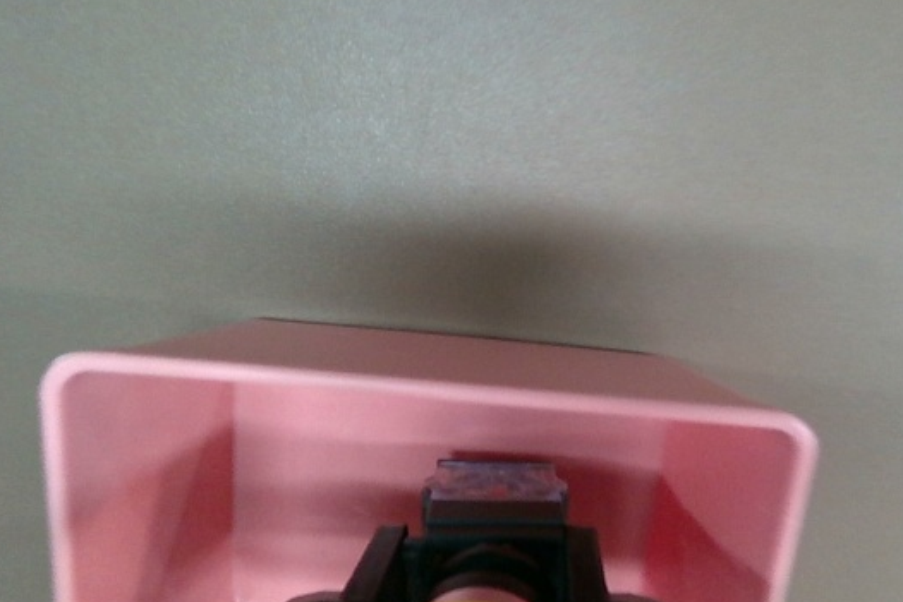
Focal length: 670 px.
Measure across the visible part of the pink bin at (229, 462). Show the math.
True size: about 14.5 cm
Edges: (49, 508), (814, 454)
Size in pixels = sqrt((814 - 49)^2 + (508 - 454)^2) = 767 px
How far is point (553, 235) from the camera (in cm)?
18.7
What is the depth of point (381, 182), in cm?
18.1
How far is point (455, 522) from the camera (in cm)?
14.7
